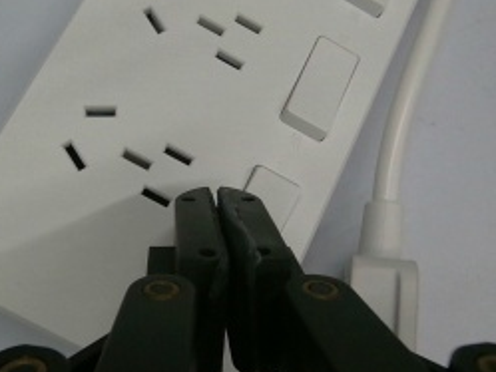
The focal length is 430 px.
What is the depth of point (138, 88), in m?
0.116
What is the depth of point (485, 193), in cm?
15.1
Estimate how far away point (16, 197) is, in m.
0.108
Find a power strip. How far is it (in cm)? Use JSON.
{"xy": [204, 86], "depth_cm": 11.8}
